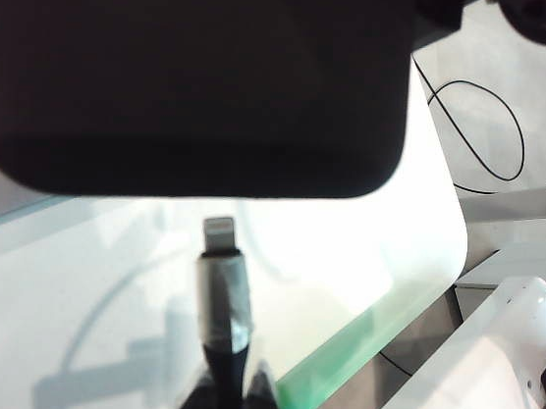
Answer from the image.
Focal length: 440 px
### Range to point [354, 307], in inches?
13.1in

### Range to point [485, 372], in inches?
11.8in

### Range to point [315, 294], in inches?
12.4in

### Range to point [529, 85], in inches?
78.9in

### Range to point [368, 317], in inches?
13.5in

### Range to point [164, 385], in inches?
9.6in

